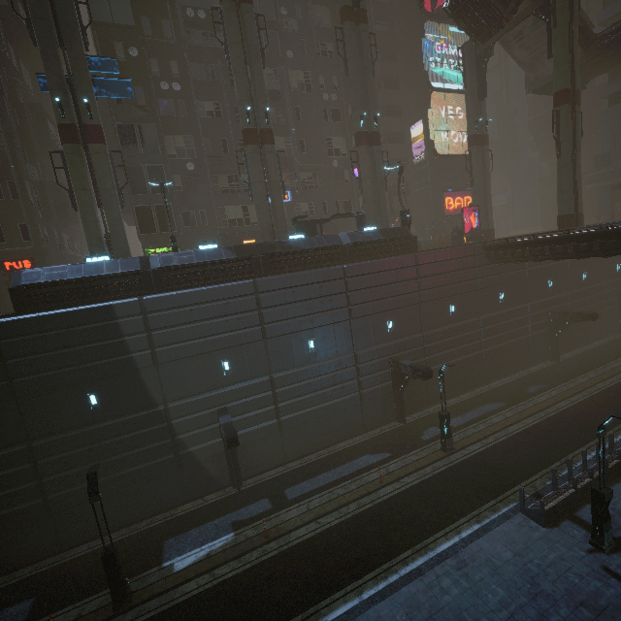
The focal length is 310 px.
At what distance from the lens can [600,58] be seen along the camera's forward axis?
27109 millimetres

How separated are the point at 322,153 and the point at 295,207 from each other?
618cm

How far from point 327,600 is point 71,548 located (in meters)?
13.5

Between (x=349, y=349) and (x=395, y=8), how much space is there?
4021cm

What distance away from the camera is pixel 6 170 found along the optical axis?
72.7 ft

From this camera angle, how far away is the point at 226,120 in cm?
2742

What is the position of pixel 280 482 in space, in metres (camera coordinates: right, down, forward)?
(-1.74, 10.14, 18.28)

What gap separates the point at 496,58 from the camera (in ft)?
182

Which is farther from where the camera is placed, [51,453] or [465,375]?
[465,375]

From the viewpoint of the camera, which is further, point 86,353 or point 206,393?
point 206,393

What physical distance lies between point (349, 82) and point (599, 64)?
23.6 metres

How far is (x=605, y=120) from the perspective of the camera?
3769cm

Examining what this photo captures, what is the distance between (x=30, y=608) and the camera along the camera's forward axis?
509 inches

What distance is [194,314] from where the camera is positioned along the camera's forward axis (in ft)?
55.9

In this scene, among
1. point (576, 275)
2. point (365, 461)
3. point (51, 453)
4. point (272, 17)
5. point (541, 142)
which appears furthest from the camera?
point (541, 142)

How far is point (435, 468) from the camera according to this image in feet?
57.6

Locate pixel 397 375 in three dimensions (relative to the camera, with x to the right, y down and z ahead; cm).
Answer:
(608, 452, 2173)

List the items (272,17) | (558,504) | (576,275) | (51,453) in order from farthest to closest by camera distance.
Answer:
(576,275), (272,17), (51,453), (558,504)

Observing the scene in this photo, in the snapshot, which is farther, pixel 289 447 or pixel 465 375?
pixel 465 375

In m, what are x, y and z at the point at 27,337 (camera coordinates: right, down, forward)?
(-13.08, 1.23, 14.36)

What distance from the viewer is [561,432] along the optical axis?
1902 cm

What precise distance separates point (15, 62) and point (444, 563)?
45.2m

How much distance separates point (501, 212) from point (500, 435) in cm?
5468
